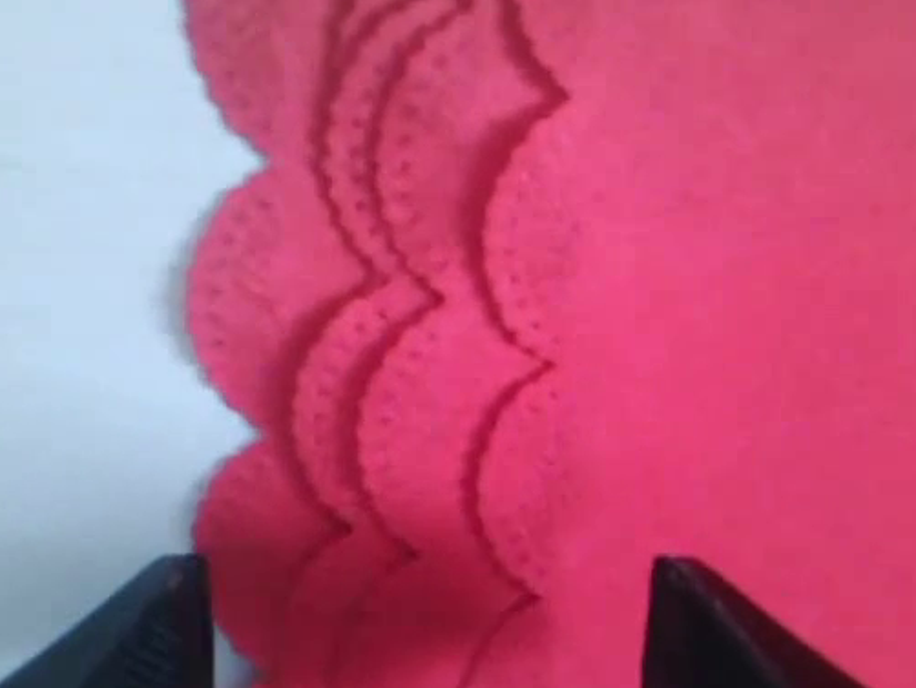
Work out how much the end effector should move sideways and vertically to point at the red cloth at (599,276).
0.9 inches to the right and 1.7 inches up
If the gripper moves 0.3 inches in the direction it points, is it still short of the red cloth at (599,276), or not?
Yes
